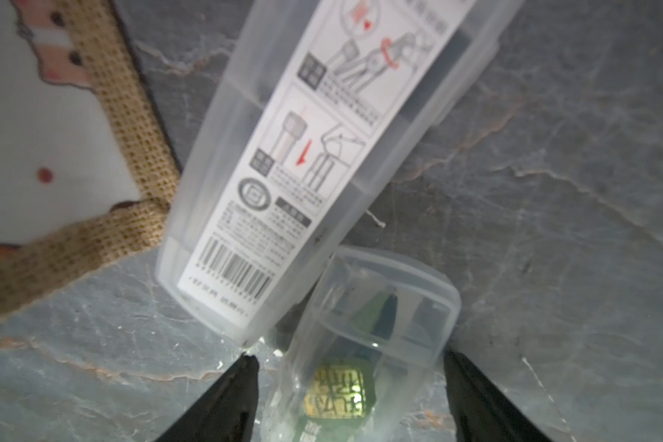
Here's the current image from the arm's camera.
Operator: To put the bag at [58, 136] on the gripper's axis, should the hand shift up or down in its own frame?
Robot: up
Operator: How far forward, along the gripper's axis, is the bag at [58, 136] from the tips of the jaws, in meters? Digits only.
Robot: 0.009
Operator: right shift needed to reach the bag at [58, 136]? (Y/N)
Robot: N
